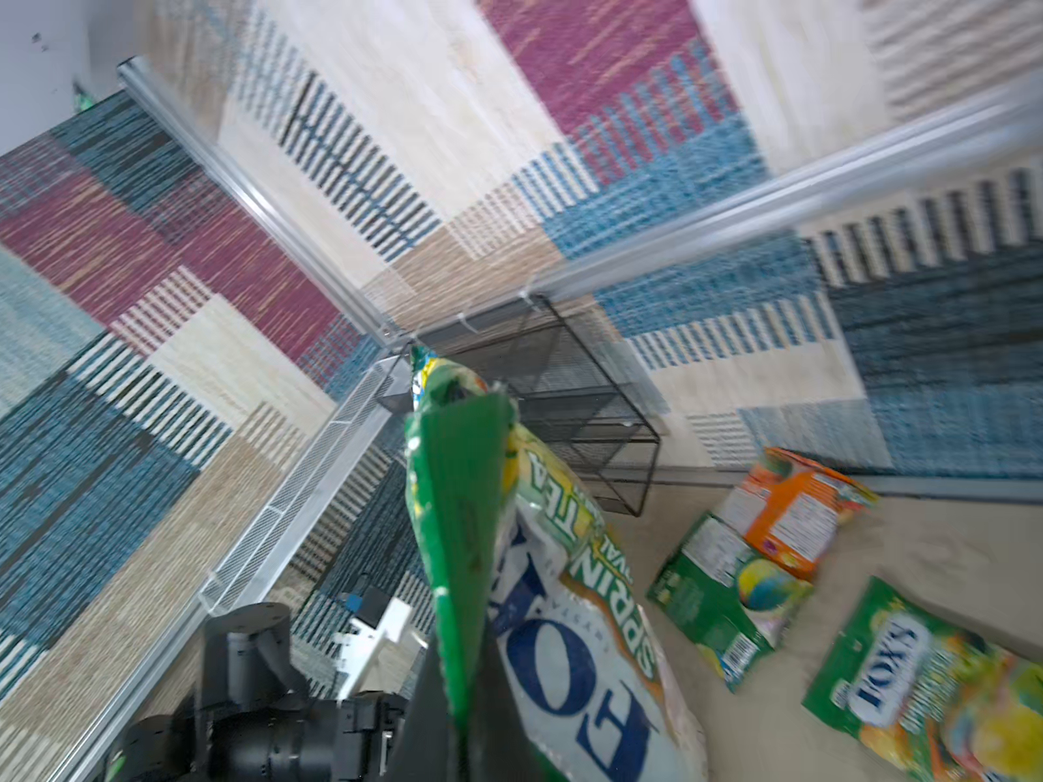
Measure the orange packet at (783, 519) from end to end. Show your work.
Real span ≈ 12.3 cm
Edges: (758, 550), (826, 468)
Apparent span = √((826 − 758)² + (550 − 468)²) = 107 px
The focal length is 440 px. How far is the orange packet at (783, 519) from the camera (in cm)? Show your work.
Depth = focal length × real span / apparent span = 440 × 12.3 / 107 = 50.6 cm
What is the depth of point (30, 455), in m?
0.556
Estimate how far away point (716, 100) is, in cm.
34.7
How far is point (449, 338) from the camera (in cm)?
70.5
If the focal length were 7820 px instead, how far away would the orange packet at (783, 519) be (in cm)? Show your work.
Depth = focal length × real span / apparent span = 7820 × 12.3 / 107 = 898.9 cm
